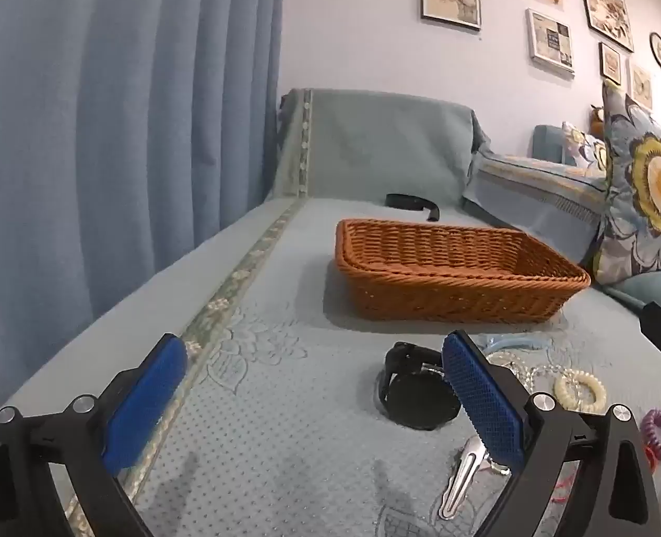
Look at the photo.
- Please tell me the depth of the spot at x=467, y=495 as seen from the camera.
Options: 6.9 centimeters | 13.5 centimeters | 26.5 centimeters | 52.0 centimeters
- 13.5 centimeters
- Please tell me the depth of the spot at x=301, y=80 as seen from the camera.
Options: 83.5 centimeters | 56.3 centimeters | 37.9 centimeters | 124.0 centimeters
- 124.0 centimeters
- Please tell me the depth of the spot at x=345, y=10 as seen from the camera.
Options: 55.8 centimeters | 78.7 centimeters | 111.0 centimeters | 156.7 centimeters
- 111.0 centimeters
- Please tell me the depth of the spot at x=245, y=354 as seen from the camera.
Options: 47.2 centimeters | 13.9 centimeters | 87.0 centimeters | 25.6 centimeters
- 25.6 centimeters
- Please tell me the depth of the spot at x=261, y=165 as seen from the camera.
Options: 481.0 centimeters | 240.4 centimeters | 120.2 centimeters
- 120.2 centimeters
